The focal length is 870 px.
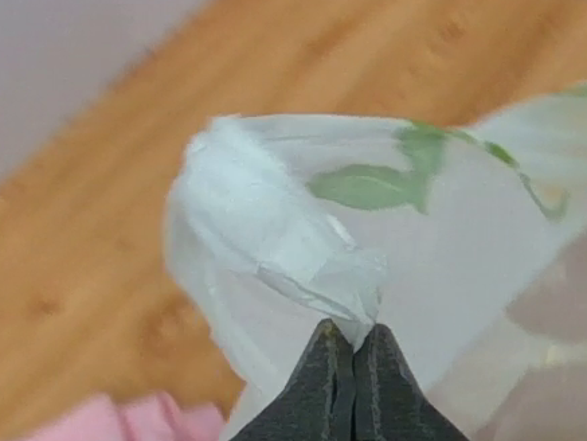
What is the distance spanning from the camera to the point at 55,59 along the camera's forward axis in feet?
1.746

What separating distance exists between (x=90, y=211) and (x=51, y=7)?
0.120 meters

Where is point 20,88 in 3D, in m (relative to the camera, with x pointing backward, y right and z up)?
(-0.523, -0.158, 0.077)

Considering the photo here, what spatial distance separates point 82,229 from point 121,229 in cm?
2.3

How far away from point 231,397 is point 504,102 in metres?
0.255

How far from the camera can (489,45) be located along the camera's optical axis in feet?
1.902

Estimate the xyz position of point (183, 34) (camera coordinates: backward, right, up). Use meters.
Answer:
(-0.601, -0.073, 0.126)

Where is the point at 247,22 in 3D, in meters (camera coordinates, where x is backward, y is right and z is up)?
(-0.603, -0.030, 0.135)

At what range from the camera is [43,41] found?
20.31 inches

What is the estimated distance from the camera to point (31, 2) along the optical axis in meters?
0.492

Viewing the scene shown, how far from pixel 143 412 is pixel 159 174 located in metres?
0.159

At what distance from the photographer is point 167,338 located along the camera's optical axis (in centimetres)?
49.0

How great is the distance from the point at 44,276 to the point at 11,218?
0.156 feet

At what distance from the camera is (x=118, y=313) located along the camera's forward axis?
1.639 ft

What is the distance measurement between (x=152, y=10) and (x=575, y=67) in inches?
11.00

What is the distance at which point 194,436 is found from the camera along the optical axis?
1.463 feet

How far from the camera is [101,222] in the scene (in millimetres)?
531

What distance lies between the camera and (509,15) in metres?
0.591
